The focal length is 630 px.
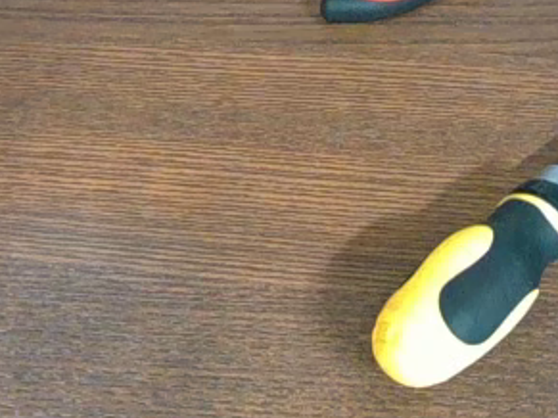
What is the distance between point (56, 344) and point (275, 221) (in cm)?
7.9

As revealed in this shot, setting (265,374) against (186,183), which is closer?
(265,374)

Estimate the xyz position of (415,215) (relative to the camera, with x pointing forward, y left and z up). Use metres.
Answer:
(0.210, -0.045, -0.002)

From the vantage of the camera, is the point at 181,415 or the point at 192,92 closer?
the point at 181,415

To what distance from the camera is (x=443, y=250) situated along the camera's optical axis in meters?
0.18

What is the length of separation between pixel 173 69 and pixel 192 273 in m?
0.09

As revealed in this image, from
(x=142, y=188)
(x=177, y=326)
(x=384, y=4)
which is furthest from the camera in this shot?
(x=384, y=4)

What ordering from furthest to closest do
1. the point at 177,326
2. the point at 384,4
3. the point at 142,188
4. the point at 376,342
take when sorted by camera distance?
the point at 384,4
the point at 142,188
the point at 177,326
the point at 376,342

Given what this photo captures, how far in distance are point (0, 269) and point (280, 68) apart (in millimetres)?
124

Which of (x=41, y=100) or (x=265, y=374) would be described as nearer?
(x=265, y=374)

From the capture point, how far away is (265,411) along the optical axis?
0.592ft

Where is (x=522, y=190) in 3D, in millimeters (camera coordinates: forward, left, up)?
(191, -74, 6)

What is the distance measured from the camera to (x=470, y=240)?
17.4 cm

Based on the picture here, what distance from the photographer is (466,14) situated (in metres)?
0.25

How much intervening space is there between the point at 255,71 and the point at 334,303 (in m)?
0.10

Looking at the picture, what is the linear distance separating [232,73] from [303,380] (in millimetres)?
119

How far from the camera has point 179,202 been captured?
0.21 m

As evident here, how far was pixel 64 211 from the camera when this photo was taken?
0.21m

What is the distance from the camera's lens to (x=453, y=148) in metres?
0.22

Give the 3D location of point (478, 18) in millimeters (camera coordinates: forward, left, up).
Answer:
(251, -80, 77)

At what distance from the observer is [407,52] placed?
0.24 metres

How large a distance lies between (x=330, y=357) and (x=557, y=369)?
6.7cm

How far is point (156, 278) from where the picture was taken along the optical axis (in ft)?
0.66
